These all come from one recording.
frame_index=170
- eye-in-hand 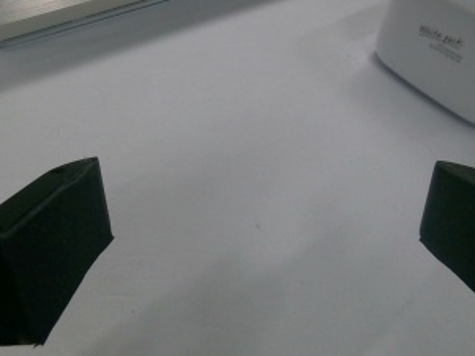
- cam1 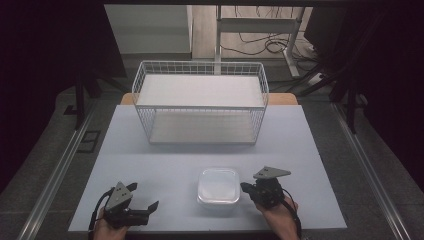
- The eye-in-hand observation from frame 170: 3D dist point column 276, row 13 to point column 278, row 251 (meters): 0.20
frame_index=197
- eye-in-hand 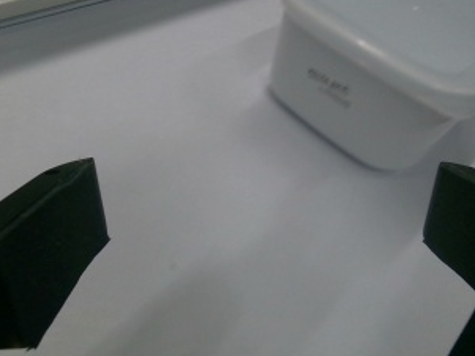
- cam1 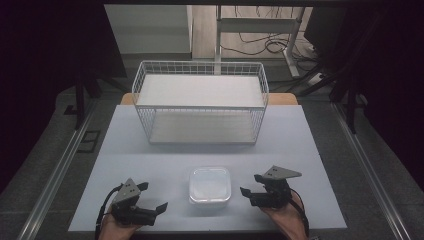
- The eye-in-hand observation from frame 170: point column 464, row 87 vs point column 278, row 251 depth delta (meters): 0.05
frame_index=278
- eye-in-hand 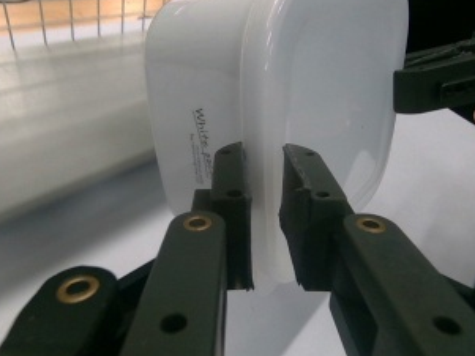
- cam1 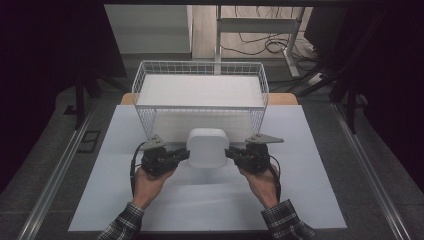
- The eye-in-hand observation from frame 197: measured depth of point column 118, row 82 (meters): 0.21
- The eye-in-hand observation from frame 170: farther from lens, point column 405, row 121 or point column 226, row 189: point column 405, row 121
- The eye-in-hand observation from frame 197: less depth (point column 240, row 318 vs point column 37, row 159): point column 240, row 318
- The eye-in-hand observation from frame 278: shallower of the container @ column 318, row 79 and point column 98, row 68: container @ column 318, row 79
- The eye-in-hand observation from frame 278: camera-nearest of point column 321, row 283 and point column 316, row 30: point column 321, row 283
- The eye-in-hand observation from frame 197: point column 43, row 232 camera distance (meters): 0.07
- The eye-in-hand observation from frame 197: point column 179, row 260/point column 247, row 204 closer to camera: point column 179, row 260
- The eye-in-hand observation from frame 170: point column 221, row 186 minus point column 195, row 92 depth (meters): -0.04
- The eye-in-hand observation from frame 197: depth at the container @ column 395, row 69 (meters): 0.16
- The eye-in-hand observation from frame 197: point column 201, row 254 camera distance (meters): 0.15
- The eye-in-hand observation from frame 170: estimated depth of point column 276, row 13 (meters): 0.27
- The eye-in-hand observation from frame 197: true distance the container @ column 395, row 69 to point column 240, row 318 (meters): 0.13
